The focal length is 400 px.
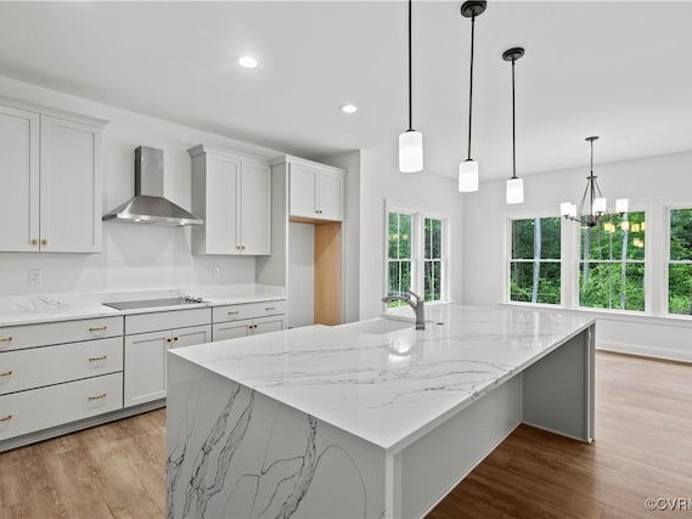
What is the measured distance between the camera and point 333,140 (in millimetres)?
4412

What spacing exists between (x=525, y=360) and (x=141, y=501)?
203 cm

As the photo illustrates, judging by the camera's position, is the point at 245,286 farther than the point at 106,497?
Yes

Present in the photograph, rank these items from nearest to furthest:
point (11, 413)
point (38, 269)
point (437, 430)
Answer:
point (437, 430) < point (11, 413) < point (38, 269)

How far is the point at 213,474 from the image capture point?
4.83 ft

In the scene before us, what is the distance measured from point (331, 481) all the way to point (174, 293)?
10.5 ft

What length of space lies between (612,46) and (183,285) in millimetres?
3885

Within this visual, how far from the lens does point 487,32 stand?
7.74 ft

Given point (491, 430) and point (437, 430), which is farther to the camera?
point (491, 430)

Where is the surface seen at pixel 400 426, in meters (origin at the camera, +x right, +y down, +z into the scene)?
(0.14, 0.41, 0.99)

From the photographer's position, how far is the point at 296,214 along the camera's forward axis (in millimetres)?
4303

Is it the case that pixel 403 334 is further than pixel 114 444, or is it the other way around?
pixel 114 444

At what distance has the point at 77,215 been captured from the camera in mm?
3000

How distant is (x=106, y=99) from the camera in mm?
3192

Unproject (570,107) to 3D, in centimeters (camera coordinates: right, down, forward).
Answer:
(196, -133, 353)

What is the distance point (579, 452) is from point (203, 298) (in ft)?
10.9

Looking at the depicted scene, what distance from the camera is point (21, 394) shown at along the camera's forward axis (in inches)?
98.4

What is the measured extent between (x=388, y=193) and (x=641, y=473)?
374cm

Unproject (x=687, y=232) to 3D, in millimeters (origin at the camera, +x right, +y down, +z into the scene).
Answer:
(4294, -337, 5140)

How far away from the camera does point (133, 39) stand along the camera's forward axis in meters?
2.36

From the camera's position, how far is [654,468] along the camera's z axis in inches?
97.6

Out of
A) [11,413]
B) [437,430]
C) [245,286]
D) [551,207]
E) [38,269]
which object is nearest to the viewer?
[437,430]

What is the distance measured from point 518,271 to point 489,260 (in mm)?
474
